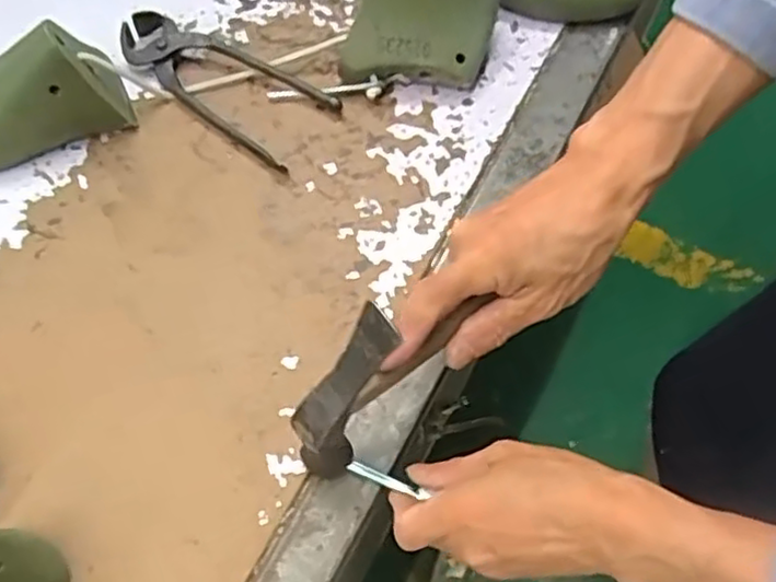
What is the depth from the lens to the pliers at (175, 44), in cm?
53.6
